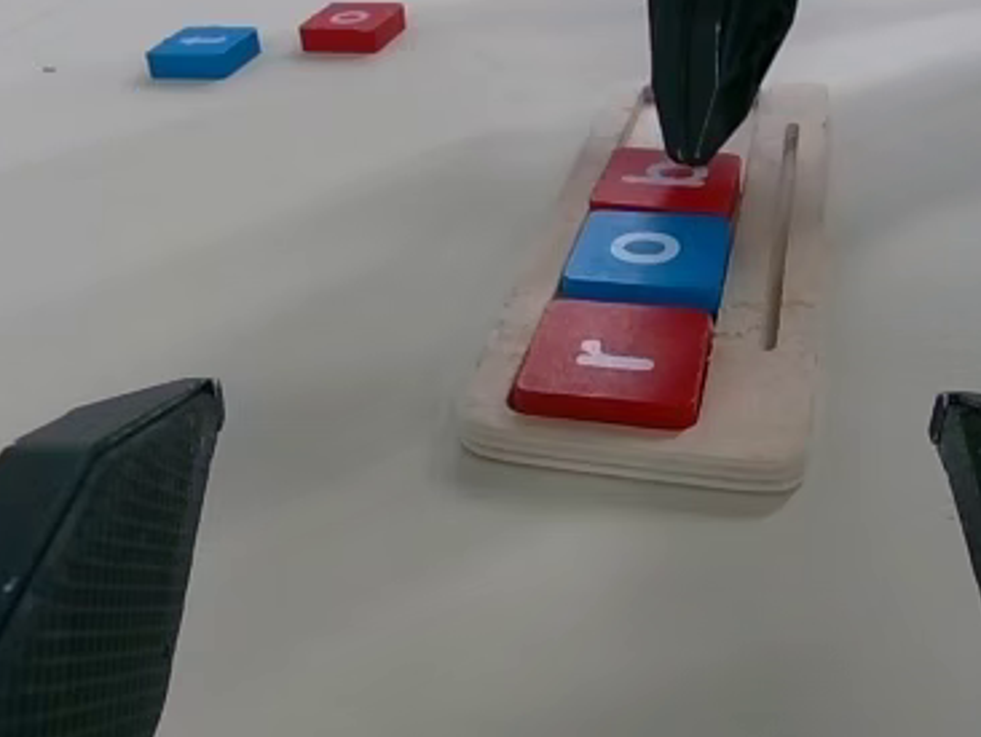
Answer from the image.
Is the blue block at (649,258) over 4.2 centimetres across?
no
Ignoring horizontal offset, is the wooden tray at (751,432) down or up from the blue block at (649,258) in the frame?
down
